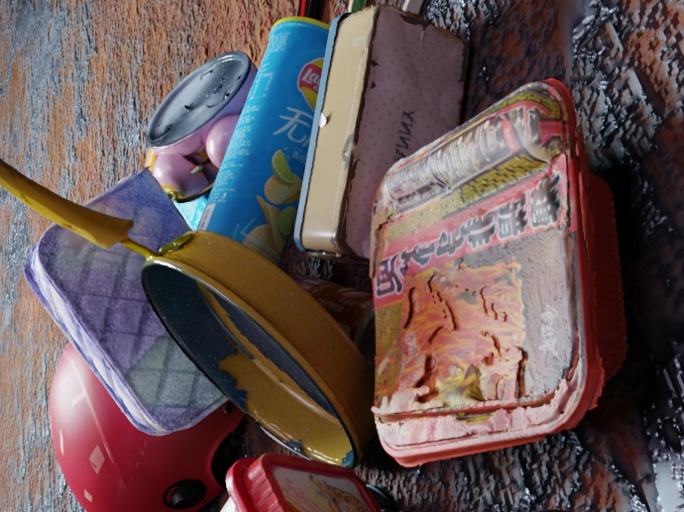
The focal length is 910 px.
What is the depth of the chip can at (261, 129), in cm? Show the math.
Edge pixels: (321, 21), (239, 241)
Real size across the line of sight ≈ 18.2 cm
Size in the image = √((321 − 239)² + (241 − 21)²) = 235 px
Distance = focal length × real size ÷ size in the image = 910 × 18.2 ÷ 235 = 70.5 cm
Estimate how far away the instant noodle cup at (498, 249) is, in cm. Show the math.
Edge pixels: (510, 92), (510, 447)
Real size across the line of sight ≈ 19.8 cm
Size in the image = 447 − 92 = 355 px
Distance = focal length × real size ÷ size in the image = 910 × 19.8 ÷ 355 = 50.8 cm
